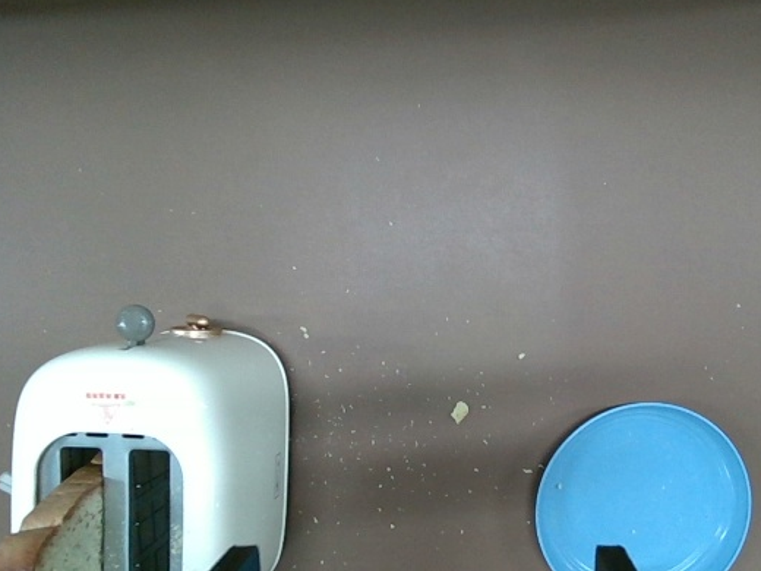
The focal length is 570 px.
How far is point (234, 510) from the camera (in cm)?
38.0
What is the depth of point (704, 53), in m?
0.499
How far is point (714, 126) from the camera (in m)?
0.505
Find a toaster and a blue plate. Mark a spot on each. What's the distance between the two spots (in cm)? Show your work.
Toaster: at (179, 410), depth ~ 34.7 cm
Blue plate: at (647, 479), depth ~ 52.5 cm
Offset in the image plane ~ 35.5 cm
Depth offset = 52.5 - 34.7 = 17.8 cm
Distance = sqrt(offset in the image plane**2 + depth offset**2) = sqrt(35.5**2 + 17.8**2) = 39.7 cm
